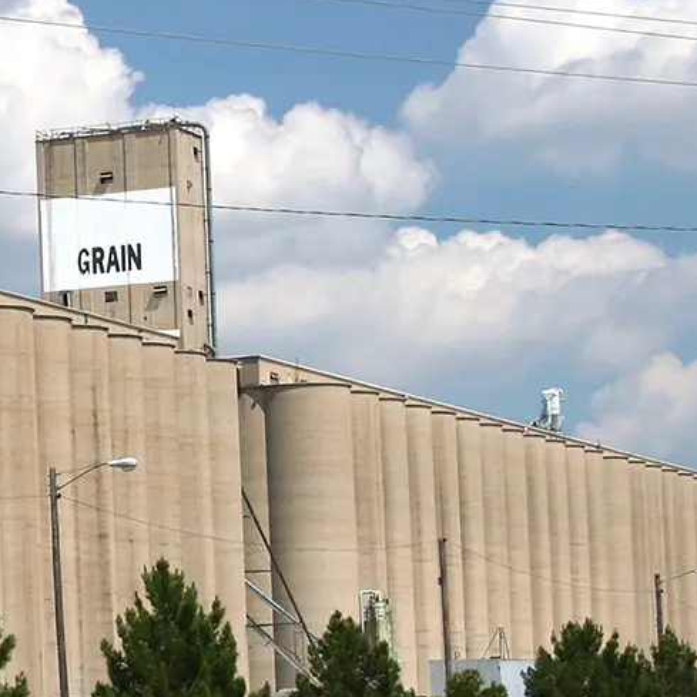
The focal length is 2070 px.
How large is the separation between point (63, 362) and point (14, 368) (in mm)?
2760

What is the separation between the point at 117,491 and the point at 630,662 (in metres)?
20.6

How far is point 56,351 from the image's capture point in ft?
238

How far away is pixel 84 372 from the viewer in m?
74.2

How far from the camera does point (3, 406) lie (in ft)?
227

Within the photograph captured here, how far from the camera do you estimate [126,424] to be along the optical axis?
76200 mm

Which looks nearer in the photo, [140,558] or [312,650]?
[312,650]

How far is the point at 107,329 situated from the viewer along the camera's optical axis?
251 feet

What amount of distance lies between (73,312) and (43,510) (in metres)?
10.3

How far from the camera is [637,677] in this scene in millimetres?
62684

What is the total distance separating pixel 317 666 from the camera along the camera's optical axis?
169ft

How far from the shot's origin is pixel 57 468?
236 ft

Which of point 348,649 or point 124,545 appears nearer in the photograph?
point 348,649

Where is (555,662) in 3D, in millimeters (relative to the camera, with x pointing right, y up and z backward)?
(6353, -9651, -63233)

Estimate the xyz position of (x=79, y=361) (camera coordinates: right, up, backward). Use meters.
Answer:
(-9.55, -0.46, -74.07)

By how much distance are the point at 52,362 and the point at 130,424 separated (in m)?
5.29

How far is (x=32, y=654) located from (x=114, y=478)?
865cm

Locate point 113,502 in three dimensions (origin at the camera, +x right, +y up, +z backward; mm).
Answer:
(-8315, -5460, -73717)

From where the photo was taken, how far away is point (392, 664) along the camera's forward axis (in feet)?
163

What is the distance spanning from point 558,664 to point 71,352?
71.8ft

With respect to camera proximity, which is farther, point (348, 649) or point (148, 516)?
point (148, 516)
